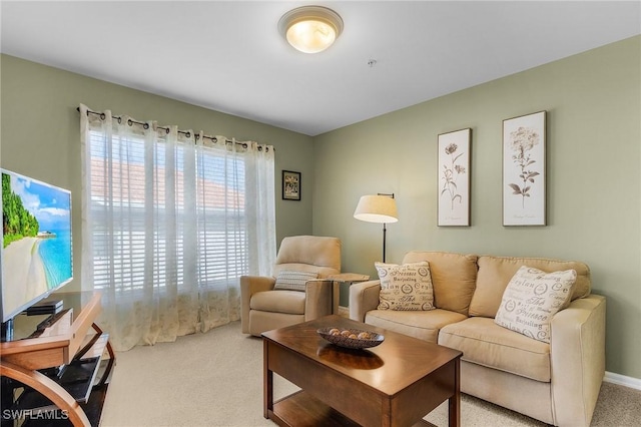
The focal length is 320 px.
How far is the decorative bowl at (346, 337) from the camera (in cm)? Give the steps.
Opposite edges: (318, 334), (384, 340)
Physical size ≈ 33.8 cm
Size in pixels = sqrt((384 - 318)^2 + (340 - 334)^2) = 66 px
Distance from the camera = focal length * physical size / size in pixels = 320 * 33.8 / 66 = 163.9 cm
